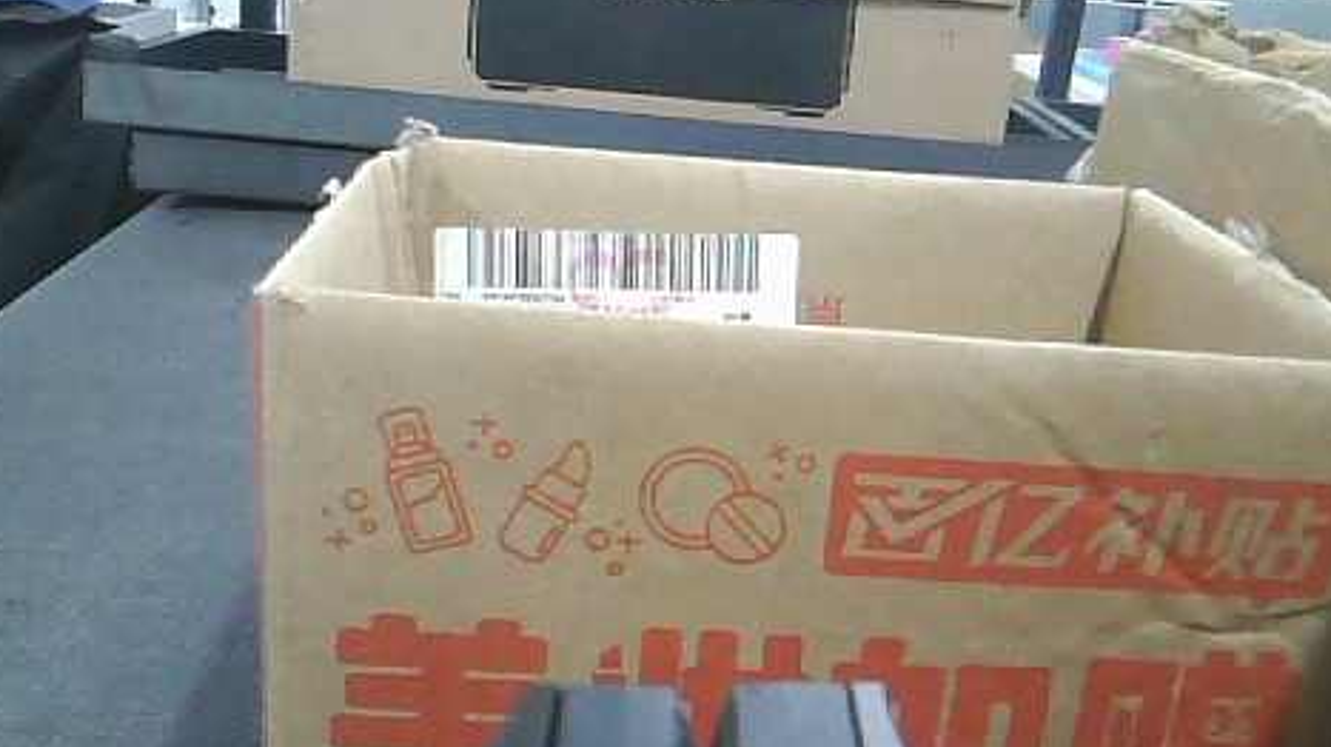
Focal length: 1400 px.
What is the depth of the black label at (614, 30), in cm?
90.9
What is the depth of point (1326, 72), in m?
0.440
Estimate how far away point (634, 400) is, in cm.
22.9
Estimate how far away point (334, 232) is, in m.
0.277
